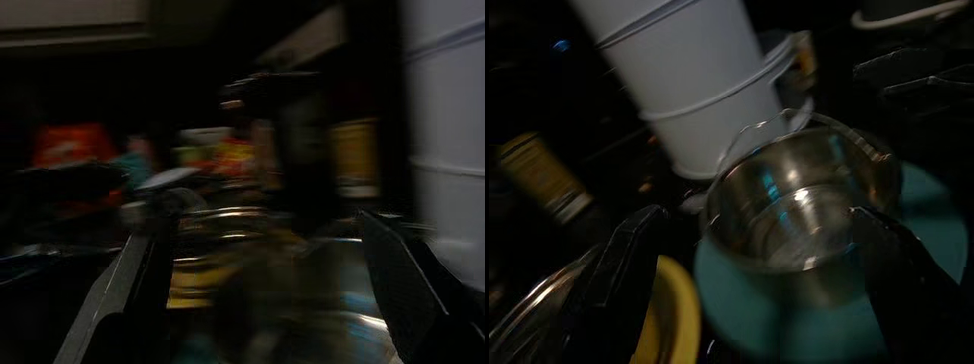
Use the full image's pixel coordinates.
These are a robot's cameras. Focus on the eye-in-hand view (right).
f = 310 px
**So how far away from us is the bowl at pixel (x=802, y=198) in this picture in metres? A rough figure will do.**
~0.28 metres

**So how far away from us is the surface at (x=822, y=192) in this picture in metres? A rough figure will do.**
~0.27 metres

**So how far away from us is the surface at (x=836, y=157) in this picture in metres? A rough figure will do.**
~0.26 metres

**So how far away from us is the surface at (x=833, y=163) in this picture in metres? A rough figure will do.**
~0.27 metres

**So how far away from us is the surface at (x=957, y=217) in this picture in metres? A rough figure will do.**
~0.23 metres

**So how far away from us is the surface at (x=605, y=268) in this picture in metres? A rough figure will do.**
~0.07 metres

